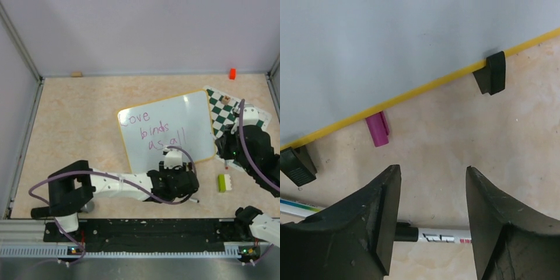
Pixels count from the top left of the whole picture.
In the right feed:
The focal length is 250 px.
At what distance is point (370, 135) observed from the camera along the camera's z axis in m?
0.195

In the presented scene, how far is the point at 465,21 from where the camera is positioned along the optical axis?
15.3cm

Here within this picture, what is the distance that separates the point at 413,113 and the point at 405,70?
0.045m

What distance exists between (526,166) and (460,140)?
6.2cm

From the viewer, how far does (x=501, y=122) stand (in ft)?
0.680

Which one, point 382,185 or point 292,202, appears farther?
point 292,202

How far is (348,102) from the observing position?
0.160 meters

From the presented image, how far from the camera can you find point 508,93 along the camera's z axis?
207 mm

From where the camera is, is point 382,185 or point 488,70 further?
point 488,70

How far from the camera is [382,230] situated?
0.098m

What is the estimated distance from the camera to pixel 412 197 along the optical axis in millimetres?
200

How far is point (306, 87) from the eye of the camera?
147 millimetres

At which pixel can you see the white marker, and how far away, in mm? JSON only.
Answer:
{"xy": [441, 235], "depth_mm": 194}

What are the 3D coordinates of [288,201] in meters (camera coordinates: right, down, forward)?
(-0.093, 0.044, 0.182)

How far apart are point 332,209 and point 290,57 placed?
102mm

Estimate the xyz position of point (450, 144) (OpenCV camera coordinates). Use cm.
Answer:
(2.4, 0.3, 20.2)

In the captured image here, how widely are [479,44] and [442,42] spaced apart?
27mm

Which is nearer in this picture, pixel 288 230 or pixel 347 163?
pixel 288 230
